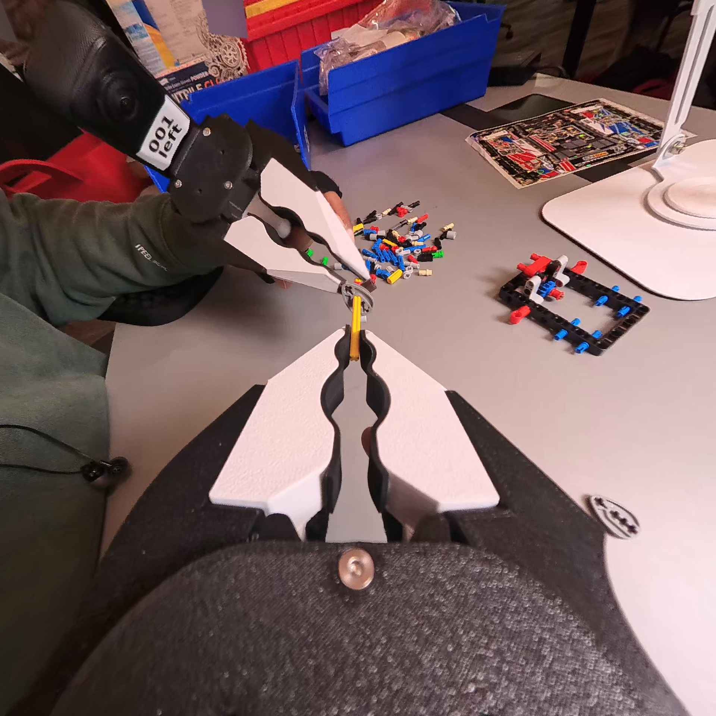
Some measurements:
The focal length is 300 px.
**does the spot at pixel x=702, y=445 exceed 30 cm in distance from the camera**
no

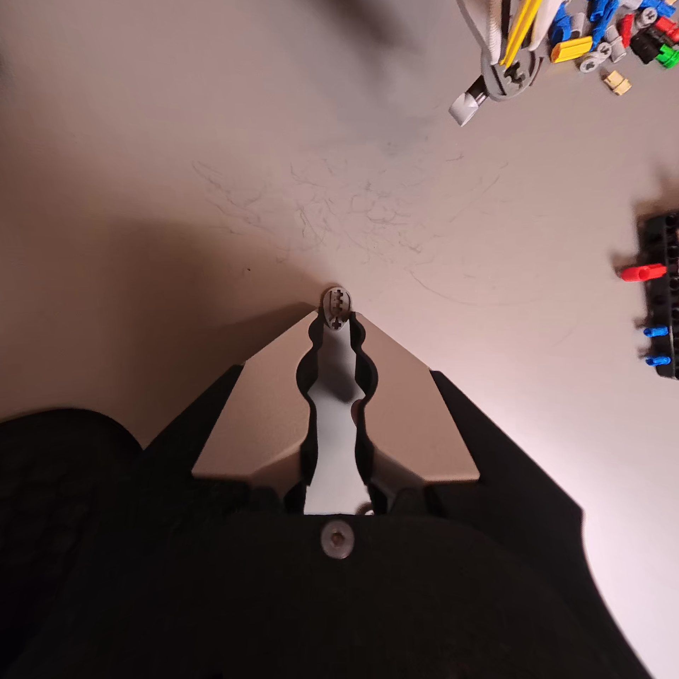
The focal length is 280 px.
**does the spot at pixel x=607, y=518 exceed 10 cm in distance from the camera**
yes

